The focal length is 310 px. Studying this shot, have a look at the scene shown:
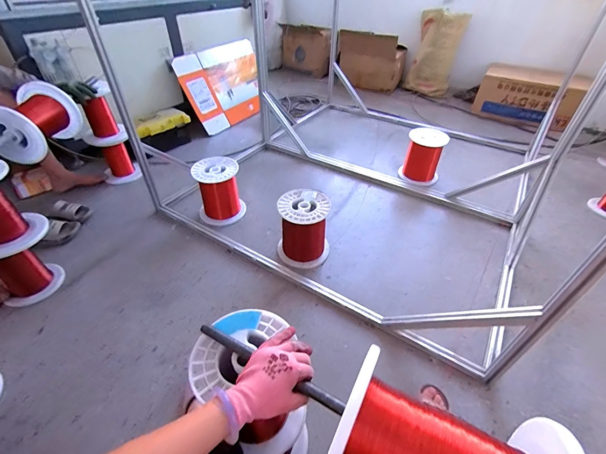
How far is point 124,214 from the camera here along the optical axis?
4.747 ft

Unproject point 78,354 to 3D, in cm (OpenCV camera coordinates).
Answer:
(-68.4, 38.8, 94.2)

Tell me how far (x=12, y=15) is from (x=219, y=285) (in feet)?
5.056

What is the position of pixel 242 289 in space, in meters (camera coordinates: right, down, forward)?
(-0.215, 0.225, 1.109)

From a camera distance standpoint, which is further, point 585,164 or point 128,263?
point 585,164

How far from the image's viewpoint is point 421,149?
1.567 m

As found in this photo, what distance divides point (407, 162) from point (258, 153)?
839 mm

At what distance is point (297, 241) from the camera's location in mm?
1145

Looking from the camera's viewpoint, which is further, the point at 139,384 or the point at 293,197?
the point at 293,197

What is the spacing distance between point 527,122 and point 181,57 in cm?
231.6

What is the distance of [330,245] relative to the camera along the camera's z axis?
4.168 feet

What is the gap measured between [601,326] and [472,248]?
0.457m

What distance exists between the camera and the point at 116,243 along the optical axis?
128.6 cm

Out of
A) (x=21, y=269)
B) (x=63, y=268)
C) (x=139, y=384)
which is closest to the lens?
(x=139, y=384)

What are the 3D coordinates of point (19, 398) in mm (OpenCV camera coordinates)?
(-781, 471, 850)

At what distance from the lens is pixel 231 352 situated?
495mm

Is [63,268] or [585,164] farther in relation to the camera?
[585,164]

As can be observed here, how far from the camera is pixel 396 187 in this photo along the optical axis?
5.278ft

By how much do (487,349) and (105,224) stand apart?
1.563 metres

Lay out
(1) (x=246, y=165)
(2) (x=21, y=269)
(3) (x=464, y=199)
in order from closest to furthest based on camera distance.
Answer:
1. (2) (x=21, y=269)
2. (3) (x=464, y=199)
3. (1) (x=246, y=165)

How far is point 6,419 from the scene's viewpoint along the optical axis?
31.96 inches

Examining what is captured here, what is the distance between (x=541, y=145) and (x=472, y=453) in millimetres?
1860

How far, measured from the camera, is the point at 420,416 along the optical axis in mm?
377
